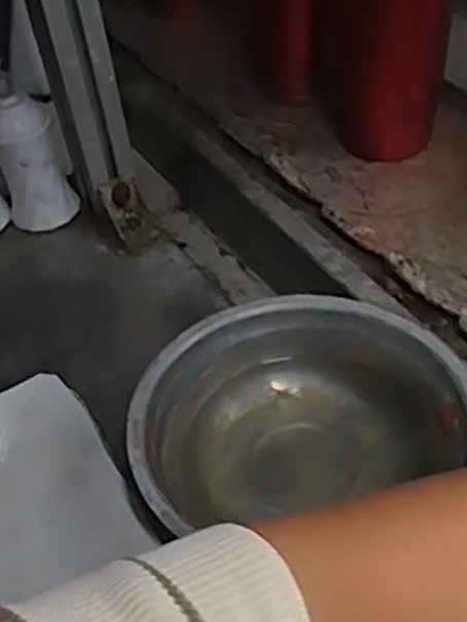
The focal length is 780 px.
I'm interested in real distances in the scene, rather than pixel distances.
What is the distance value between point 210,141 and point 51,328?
0.684ft

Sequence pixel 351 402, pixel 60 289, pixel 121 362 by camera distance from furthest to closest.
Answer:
pixel 60 289
pixel 121 362
pixel 351 402

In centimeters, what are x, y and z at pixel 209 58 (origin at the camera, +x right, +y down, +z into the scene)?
(-2.3, -23.3, 77.1)

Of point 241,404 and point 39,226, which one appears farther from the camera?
point 39,226

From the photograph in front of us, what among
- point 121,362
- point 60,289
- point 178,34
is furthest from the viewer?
point 178,34

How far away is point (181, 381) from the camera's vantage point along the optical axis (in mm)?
495

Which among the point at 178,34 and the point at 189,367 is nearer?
the point at 189,367

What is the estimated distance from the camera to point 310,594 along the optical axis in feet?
0.733

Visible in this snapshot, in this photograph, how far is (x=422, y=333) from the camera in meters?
0.497

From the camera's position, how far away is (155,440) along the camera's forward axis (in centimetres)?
45.8

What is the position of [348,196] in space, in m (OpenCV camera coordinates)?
(0.091, -0.089, 0.639)

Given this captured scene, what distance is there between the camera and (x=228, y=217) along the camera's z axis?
2.229 ft

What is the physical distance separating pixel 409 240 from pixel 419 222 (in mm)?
22

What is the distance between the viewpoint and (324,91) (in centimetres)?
69.5

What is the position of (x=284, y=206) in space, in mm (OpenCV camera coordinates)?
(39, -79, 622)

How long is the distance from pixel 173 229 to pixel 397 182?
0.643ft

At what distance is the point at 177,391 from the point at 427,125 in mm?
327

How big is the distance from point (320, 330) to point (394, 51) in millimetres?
244

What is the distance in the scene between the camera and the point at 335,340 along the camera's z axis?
0.508 metres

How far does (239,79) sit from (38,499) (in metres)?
0.435

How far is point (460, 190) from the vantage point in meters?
0.633

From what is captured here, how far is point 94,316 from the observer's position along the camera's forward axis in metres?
0.606

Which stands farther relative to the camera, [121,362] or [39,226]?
[39,226]
